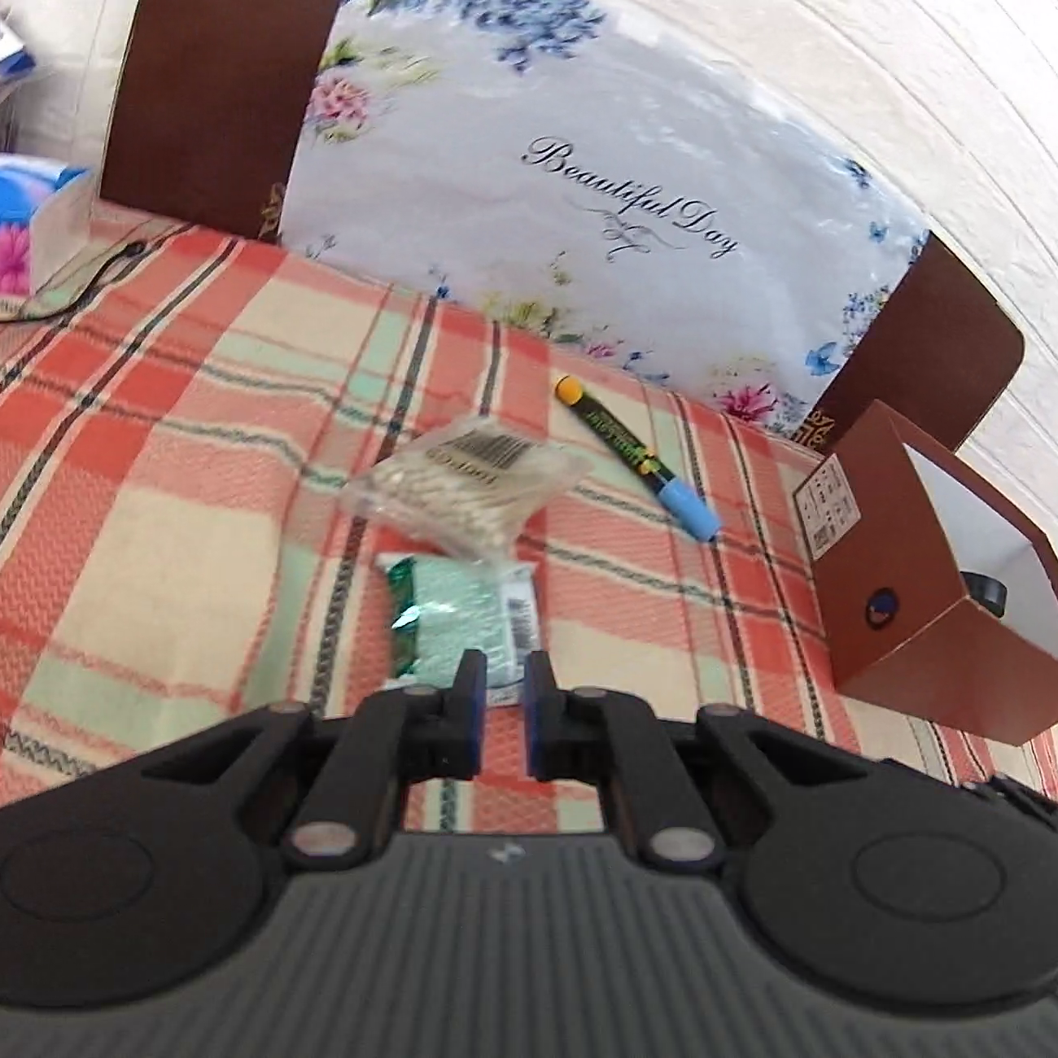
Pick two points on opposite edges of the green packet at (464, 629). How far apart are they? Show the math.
Actual size: about 5.5 cm
Edges: (390, 624), (540, 635)
Size in the image = sqrt((540 - 390)^2 + (635 - 624)^2) = 150 px
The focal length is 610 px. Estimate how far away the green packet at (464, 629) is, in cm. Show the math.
Depth = focal length * actual size / size in the image = 610 * 5.5 / 150 = 22.4 cm
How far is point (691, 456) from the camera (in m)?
0.397
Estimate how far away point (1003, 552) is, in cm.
42.5
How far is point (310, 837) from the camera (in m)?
0.060
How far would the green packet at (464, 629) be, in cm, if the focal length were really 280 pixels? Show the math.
Depth = focal length * actual size / size in the image = 280 * 5.5 / 150 = 10.3 cm
